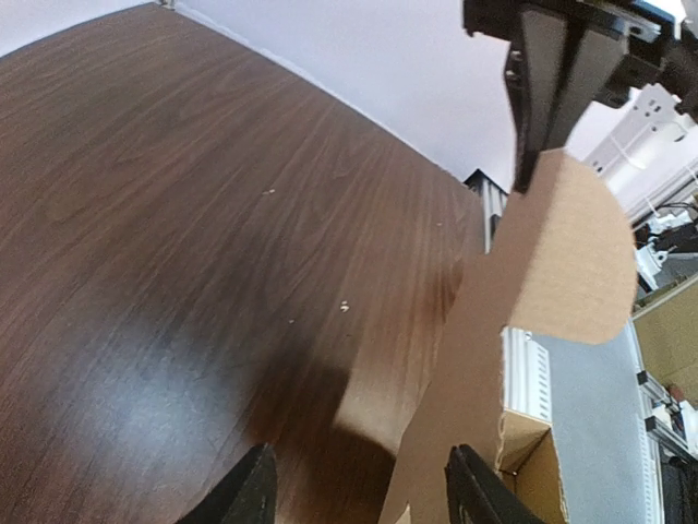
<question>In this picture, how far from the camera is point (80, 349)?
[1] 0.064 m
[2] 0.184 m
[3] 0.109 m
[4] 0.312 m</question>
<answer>2</answer>
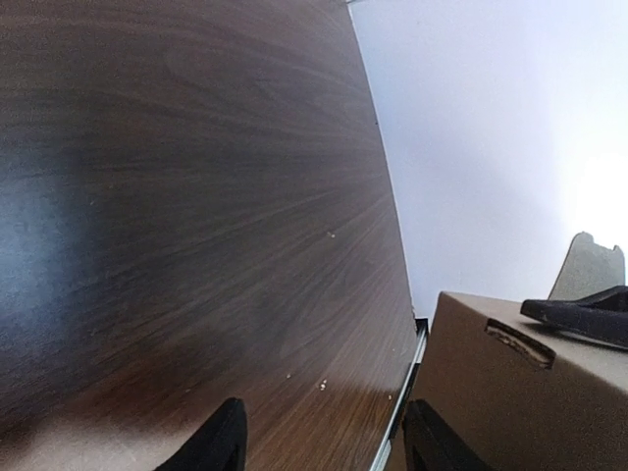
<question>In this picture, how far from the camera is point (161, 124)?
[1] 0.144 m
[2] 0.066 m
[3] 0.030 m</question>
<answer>1</answer>
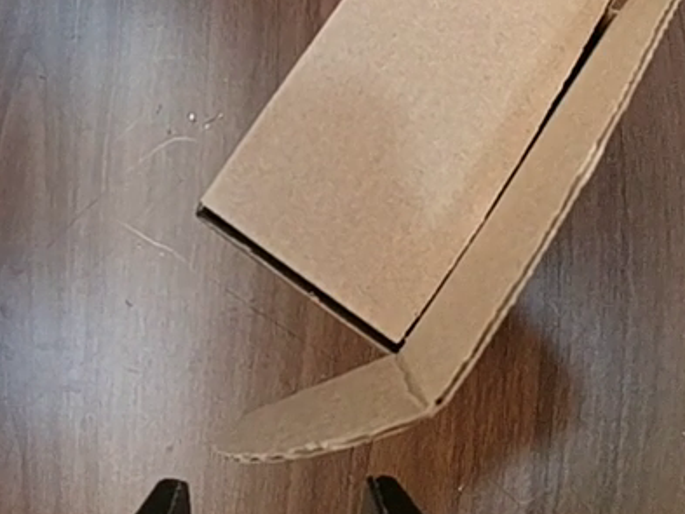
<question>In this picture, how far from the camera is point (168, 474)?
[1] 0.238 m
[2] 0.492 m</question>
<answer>1</answer>
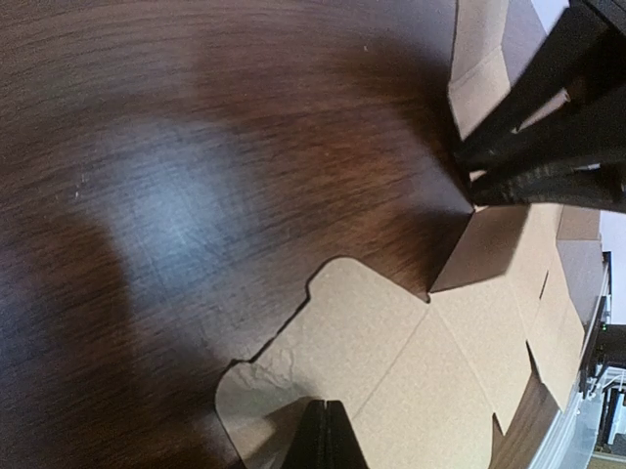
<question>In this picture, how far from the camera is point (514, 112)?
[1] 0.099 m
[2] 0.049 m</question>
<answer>1</answer>
